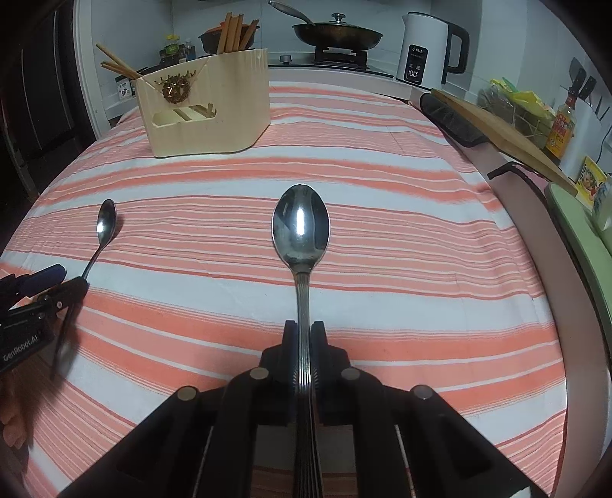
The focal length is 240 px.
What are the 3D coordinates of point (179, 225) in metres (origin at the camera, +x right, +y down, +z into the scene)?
(-0.103, -0.033, 0.178)

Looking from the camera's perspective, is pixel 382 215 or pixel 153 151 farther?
pixel 153 151

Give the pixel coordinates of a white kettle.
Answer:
[425,50]

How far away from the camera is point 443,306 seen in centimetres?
13.6

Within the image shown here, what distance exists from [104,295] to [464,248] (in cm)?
29.7

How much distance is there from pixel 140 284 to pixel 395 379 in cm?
17.9

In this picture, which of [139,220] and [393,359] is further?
[139,220]

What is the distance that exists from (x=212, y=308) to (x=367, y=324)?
0.094 meters

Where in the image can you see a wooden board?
(497, 126)

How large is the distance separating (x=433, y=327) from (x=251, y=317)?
11.2cm

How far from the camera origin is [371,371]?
11.5 centimetres

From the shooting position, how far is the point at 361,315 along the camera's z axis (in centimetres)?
13.5

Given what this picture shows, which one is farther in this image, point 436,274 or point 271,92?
point 271,92

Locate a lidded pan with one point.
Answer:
[337,32]

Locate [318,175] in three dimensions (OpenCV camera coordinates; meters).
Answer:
(0.016, -0.087, 0.219)

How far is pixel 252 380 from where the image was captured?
0.071 meters

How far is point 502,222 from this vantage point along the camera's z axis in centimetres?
18.2

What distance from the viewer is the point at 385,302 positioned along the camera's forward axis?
0.139 metres

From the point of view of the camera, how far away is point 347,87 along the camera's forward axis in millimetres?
479

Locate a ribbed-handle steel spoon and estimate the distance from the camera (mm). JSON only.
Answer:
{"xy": [300, 222], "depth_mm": 151}

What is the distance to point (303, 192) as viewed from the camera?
159 mm
